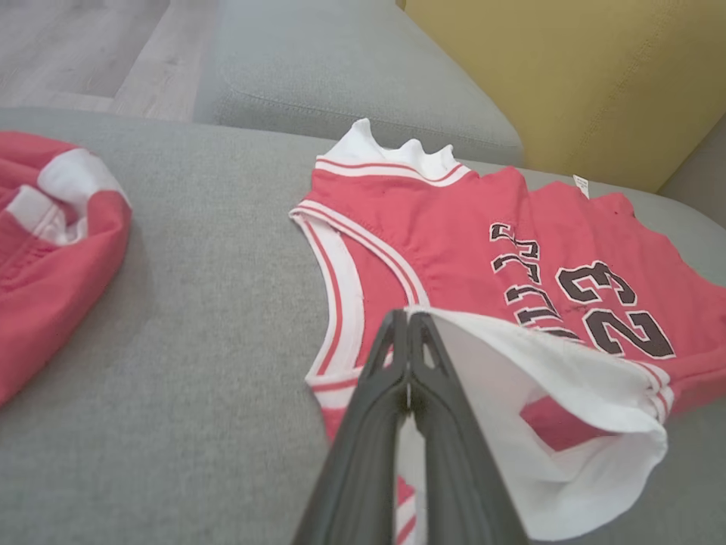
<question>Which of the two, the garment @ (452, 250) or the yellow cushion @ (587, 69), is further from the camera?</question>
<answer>the yellow cushion</answer>
